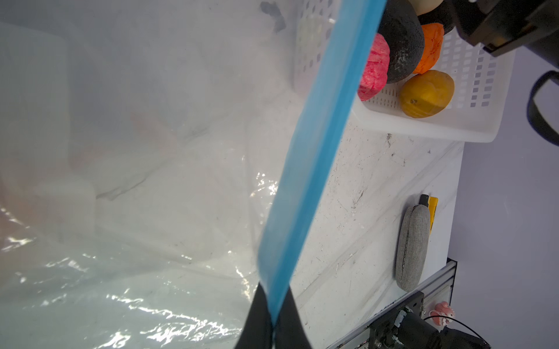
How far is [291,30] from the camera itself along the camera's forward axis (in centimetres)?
21.4

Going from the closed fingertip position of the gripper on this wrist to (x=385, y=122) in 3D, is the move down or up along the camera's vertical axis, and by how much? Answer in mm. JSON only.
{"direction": "up", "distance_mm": 86}

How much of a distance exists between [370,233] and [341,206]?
0.315 feet

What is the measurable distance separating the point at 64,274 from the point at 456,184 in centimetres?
73.8

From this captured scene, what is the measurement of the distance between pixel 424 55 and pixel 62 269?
426 millimetres

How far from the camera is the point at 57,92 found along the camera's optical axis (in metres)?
0.13

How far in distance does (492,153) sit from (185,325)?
742 mm

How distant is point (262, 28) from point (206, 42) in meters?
0.06

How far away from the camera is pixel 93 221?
15.0 centimetres

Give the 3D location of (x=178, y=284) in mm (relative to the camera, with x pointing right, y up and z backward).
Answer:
(-92, -101, -188)

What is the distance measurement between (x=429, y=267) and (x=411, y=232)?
0.22 m

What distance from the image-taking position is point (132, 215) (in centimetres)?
16.2

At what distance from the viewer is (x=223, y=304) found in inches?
8.48

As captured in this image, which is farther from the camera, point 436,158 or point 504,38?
point 436,158

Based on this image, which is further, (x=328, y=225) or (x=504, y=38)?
(x=328, y=225)

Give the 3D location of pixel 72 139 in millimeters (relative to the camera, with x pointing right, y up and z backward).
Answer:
(-143, 21, -138)

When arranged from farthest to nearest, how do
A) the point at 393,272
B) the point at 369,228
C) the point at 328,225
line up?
1. the point at 393,272
2. the point at 369,228
3. the point at 328,225

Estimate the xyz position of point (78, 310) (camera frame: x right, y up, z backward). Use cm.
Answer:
(-15.3, -10.1, -15.3)

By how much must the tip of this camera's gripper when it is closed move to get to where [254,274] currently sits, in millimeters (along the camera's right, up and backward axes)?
(-24, -62, -136)

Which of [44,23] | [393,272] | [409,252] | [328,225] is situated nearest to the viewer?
[44,23]

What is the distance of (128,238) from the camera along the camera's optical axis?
0.16 metres

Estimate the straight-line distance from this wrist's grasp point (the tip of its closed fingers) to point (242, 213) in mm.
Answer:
124

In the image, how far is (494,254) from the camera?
0.52 m

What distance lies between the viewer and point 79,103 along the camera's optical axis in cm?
13.8

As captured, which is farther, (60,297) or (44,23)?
(60,297)

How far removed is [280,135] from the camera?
22.4cm

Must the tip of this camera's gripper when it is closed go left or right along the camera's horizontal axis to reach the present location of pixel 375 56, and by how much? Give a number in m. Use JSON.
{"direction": "right", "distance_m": 0.096}
